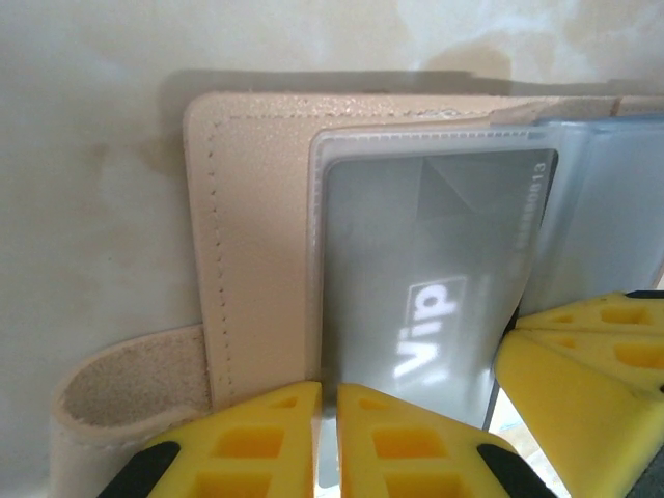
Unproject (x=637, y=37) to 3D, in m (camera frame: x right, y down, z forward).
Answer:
(0.077, -0.053, 0.100)

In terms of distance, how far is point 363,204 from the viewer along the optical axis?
0.076 meters

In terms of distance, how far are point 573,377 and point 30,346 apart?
105 mm

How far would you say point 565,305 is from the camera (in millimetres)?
114

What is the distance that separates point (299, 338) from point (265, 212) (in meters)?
0.028

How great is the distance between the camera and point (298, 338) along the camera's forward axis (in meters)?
0.082

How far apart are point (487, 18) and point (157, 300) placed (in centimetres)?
8.1

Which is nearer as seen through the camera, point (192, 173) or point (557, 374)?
point (192, 173)

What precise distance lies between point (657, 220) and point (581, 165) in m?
0.054

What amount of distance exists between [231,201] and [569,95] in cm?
8.5

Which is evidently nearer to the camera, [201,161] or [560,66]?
[201,161]

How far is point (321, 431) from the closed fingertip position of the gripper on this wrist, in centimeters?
0.8

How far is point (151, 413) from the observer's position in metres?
0.074

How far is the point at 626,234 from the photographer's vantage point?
0.120 meters

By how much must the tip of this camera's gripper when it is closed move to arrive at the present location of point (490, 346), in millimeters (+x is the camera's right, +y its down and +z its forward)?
(43, -9, 15)

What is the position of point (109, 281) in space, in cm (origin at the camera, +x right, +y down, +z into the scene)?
(-3.5, 0.5, 6.6)

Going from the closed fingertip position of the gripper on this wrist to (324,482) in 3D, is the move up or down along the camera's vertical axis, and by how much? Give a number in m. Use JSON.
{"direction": "down", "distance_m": 0.025}

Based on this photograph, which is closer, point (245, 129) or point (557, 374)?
point (245, 129)

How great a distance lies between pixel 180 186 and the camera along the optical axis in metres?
0.065

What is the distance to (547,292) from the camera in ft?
0.364

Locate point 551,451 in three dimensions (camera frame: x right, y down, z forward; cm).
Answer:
(5.2, 4.6, 9.3)

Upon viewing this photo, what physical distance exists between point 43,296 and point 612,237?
13.7 centimetres

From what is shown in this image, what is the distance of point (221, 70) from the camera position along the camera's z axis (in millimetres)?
62

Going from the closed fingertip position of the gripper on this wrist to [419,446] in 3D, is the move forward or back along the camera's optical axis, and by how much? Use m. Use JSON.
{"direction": "back", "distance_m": 0.022}

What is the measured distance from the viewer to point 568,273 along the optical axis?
0.367 ft
